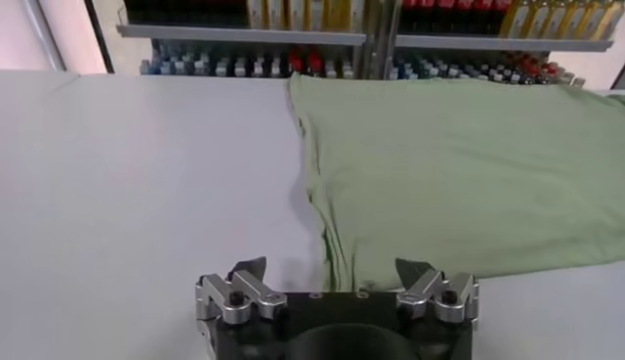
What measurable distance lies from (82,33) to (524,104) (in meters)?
2.059

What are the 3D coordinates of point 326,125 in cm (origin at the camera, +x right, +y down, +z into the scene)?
(1.9, -8.1, 44.3)

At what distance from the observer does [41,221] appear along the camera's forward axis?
0.924 ft

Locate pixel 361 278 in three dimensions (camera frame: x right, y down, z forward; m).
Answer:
(0.038, 0.071, 0.247)

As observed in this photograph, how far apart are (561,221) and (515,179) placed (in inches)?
2.73

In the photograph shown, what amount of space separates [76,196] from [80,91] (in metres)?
0.270

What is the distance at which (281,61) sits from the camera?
134.2 centimetres

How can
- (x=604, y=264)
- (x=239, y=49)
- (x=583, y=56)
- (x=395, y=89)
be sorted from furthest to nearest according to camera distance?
1. (x=583, y=56)
2. (x=239, y=49)
3. (x=395, y=89)
4. (x=604, y=264)

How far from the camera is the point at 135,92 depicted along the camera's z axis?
0.497 metres

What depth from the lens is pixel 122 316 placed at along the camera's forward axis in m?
0.218

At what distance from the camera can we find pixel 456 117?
48.5 centimetres

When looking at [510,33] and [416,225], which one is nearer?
[416,225]

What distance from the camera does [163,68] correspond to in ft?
4.017

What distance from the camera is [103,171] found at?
0.341 meters

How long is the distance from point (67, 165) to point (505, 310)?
1.436 ft

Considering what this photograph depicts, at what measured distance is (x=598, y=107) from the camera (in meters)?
0.550

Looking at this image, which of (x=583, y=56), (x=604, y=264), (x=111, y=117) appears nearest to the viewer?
(x=604, y=264)

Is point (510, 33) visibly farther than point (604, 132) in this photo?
Yes

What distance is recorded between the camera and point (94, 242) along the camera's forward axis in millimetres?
266

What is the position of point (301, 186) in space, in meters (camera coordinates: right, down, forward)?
(-0.012, 0.001, 0.339)

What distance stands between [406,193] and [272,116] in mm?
223

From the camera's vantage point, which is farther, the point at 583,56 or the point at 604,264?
the point at 583,56

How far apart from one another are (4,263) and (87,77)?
1.314 feet
